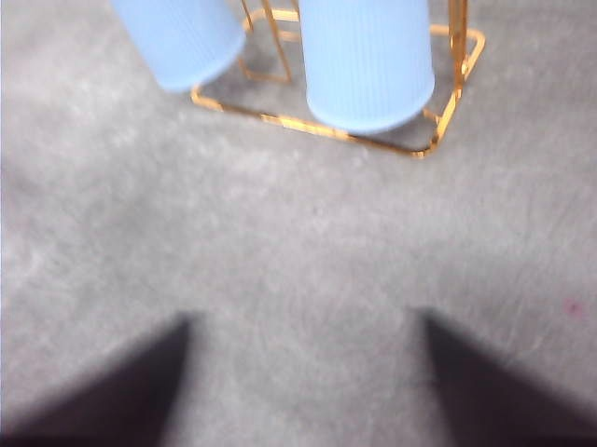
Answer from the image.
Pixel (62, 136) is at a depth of 40.9 cm.
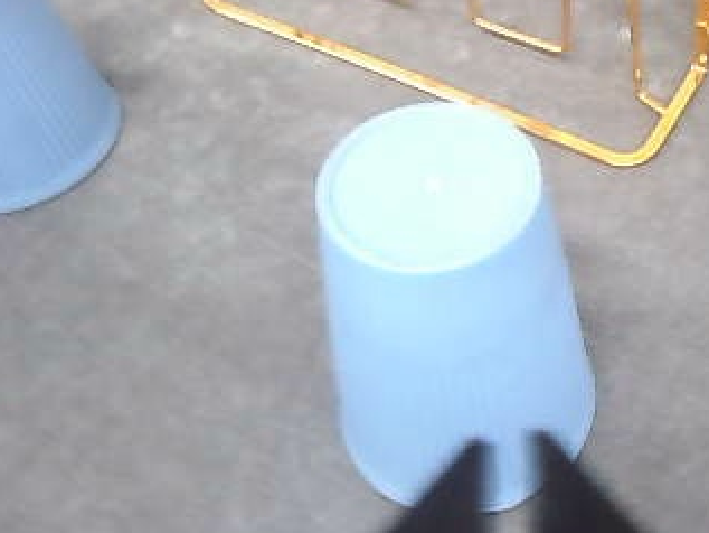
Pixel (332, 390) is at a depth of 34.4 cm.
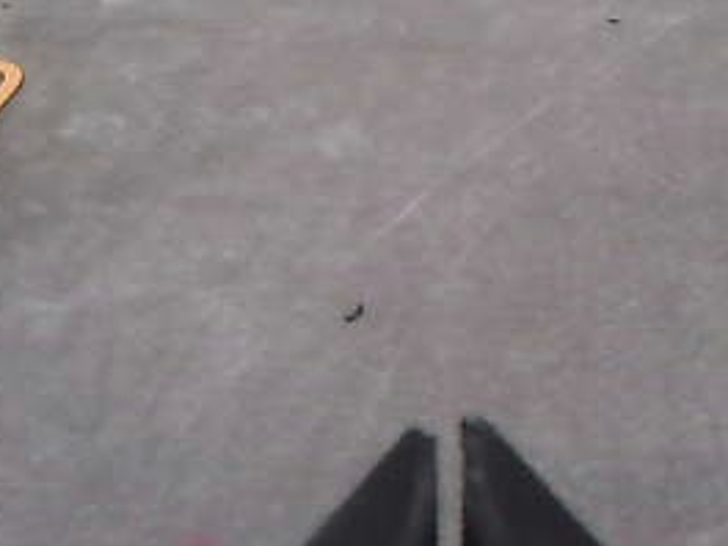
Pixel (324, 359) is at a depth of 30.5 cm.
